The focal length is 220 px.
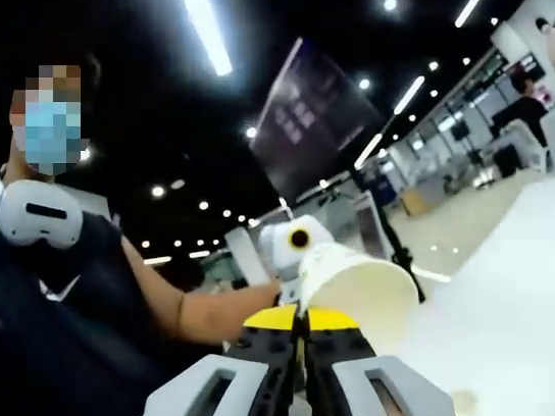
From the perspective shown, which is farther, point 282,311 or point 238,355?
point 282,311

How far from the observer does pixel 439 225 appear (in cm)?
321.0

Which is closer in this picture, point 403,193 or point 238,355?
point 238,355

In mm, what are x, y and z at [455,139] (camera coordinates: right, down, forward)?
(3679, -1485, 3226)

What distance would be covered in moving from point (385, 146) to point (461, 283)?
18.850ft

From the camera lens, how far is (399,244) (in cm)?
67.2

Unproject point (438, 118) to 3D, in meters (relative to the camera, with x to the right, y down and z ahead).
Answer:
(4.031, -2.333, 4.054)

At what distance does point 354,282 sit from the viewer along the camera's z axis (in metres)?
0.100

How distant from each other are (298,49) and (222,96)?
6.756 feet

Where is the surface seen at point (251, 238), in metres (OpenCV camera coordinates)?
(-0.809, 0.926, 6.630)

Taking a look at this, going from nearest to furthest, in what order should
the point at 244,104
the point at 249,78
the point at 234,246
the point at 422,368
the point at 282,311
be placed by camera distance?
the point at 282,311, the point at 422,368, the point at 249,78, the point at 244,104, the point at 234,246

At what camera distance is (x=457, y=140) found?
3179 mm

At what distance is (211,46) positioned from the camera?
1.169m

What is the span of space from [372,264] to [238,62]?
94.20 inches

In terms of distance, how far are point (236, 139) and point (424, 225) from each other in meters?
4.040

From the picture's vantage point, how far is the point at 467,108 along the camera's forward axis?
323.8cm

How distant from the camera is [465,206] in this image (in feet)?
9.869

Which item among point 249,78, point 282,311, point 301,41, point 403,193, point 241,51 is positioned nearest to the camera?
point 282,311

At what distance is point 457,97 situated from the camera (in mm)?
3376

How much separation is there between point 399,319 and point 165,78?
7.708ft

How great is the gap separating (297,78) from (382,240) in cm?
53.6

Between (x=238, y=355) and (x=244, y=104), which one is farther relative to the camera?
(x=244, y=104)

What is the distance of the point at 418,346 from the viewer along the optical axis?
0.353m
